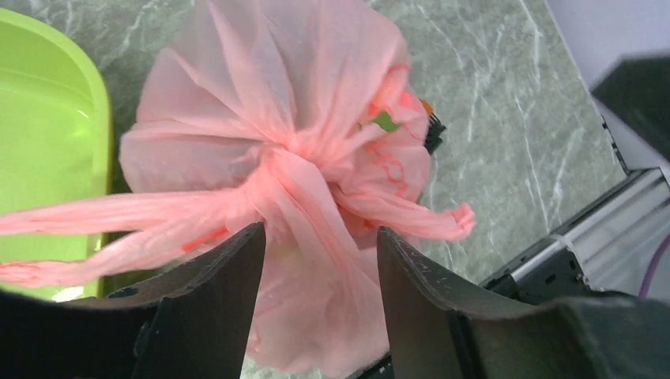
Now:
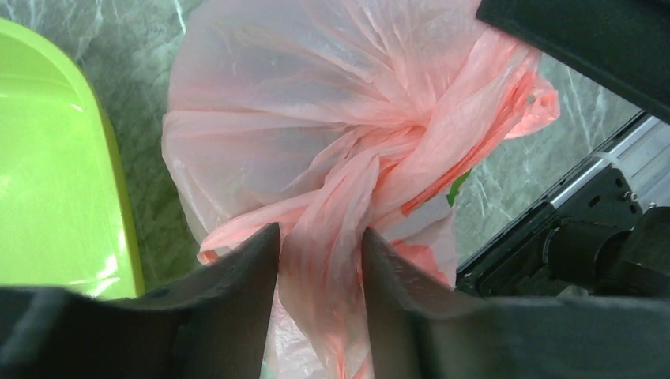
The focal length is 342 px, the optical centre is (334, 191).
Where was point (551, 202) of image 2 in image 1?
[512, 275]
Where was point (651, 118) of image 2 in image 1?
[603, 208]
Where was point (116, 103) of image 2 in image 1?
[121, 117]
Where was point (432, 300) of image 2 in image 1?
on the gripper
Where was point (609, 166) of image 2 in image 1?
[564, 248]
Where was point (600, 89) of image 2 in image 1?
[557, 178]
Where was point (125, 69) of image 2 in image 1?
[137, 90]
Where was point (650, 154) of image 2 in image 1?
[600, 243]
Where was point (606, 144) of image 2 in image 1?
[561, 229]
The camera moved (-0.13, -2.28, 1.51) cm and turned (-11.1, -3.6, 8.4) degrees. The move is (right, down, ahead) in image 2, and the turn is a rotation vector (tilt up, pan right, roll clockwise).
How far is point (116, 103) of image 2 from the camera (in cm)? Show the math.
In image 1: (121, 117)
Lens distortion: small
With the camera's turn undone = (121, 117) rotated by (11.1, 3.6, -8.4) degrees = (126, 80)
Disparity in y = 80 − 103 = -23 px
Pixels from centre = 80 − 191 = -111 px
Depth = (focal length × move down − pixels from centre × move ahead) / disparity = (342 × (-2.28) − (-111) × 1.51) / (-23) = (-779.76 − (-167.61)) / (-23) = -612.15 / (-23) = 26.6 cm
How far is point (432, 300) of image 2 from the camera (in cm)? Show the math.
In image 1: it moves with the camera, so can't triangulate
Depth by eye ≈ 7.0 cm
